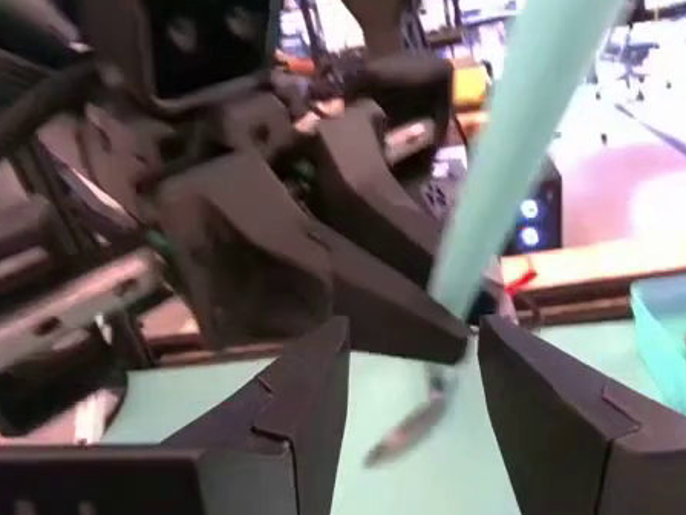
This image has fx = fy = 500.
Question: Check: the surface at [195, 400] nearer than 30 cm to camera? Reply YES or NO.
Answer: NO

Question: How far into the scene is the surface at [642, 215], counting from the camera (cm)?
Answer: About 268.6 cm

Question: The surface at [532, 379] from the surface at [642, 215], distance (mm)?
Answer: About 3094 mm

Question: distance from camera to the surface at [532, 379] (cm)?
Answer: About 7.9 cm

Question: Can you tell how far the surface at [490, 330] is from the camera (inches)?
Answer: About 3.9 in

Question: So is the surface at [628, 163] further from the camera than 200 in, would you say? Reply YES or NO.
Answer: NO

